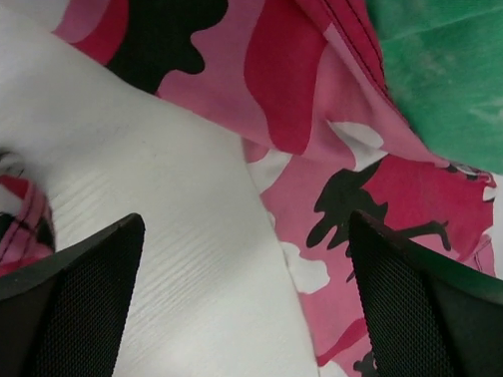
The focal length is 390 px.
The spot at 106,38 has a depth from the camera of 15.5 cm.
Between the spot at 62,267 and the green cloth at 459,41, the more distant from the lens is the green cloth at 459,41.
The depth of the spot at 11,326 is 6.7 cm.
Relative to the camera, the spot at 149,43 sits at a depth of 16.4 cm.
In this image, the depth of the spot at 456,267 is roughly 9.2 cm.
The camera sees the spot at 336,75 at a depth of 18.1 cm.
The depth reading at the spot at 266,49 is 17.4 cm.
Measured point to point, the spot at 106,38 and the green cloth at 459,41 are 14.1 cm apart.
